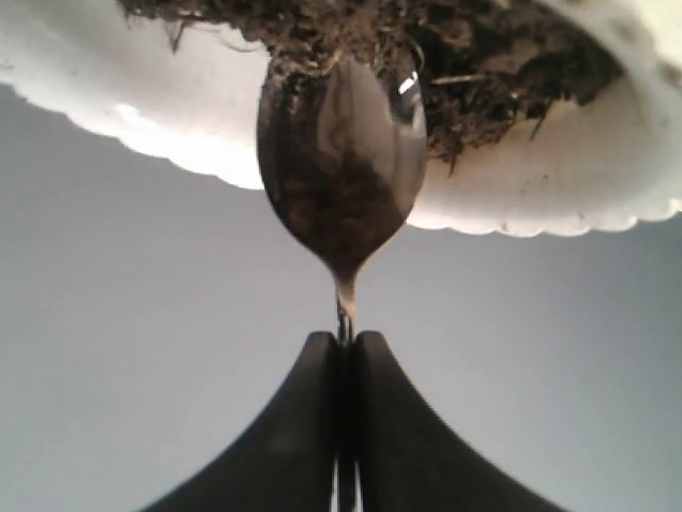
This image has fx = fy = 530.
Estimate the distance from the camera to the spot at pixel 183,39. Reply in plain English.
Roughly 12.8 centimetres.
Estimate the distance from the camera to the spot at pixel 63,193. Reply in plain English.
Roughly 55.2 centimetres.
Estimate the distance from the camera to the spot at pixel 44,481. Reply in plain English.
Roughly 54.2 centimetres.
